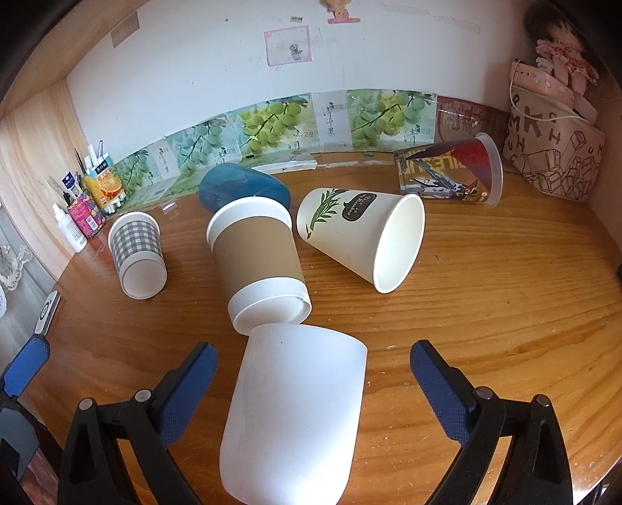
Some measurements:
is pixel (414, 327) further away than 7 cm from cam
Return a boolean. True
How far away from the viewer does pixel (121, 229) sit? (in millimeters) 195 mm.
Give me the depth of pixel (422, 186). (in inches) 8.6 in.
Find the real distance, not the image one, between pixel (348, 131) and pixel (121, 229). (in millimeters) 378 mm.
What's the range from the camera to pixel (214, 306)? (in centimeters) 19.4 cm.
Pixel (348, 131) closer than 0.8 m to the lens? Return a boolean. True
